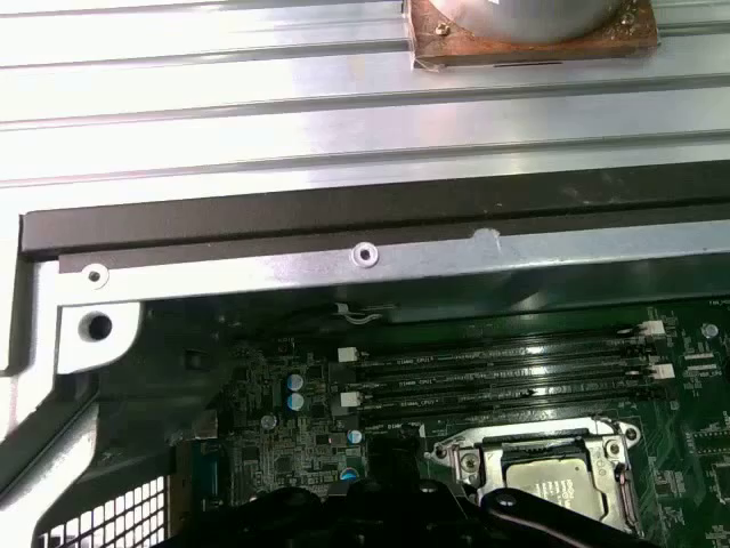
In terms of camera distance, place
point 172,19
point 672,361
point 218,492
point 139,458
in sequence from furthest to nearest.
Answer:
point 172,19, point 672,361, point 218,492, point 139,458

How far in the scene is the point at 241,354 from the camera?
0.229 metres

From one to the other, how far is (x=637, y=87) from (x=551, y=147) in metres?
0.074

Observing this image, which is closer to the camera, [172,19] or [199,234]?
[199,234]

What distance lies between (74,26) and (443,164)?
25.2 centimetres

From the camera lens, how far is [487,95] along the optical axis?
0.931 feet

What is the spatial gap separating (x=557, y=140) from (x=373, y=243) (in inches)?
9.29

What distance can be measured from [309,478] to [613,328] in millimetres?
170

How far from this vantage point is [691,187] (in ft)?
0.285

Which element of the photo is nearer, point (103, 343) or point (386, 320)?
point (103, 343)

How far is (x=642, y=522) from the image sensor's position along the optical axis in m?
0.213

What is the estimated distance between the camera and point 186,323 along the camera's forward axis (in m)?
0.138

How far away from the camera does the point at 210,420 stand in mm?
196

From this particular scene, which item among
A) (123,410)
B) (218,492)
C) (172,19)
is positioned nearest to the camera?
(123,410)

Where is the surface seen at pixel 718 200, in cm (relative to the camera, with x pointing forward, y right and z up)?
(8.7, 6.9, 1.6)

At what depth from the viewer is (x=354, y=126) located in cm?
27.5

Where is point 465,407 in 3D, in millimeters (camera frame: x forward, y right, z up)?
(223, 51, -63)

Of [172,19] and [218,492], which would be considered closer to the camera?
[218,492]

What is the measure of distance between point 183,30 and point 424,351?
0.256m

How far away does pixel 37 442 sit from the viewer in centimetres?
8.3

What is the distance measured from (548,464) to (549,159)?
17.3 centimetres

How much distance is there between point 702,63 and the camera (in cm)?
28.9

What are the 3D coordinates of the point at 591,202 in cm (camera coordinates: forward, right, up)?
(8.6, 4.4, 1.5)
